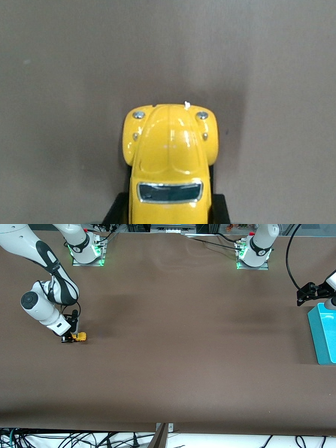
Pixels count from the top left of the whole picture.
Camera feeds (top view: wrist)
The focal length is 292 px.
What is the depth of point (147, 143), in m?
0.128
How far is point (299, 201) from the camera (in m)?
0.170
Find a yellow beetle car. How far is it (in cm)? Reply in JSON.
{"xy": [168, 186], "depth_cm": 12.4}
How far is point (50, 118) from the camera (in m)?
0.153
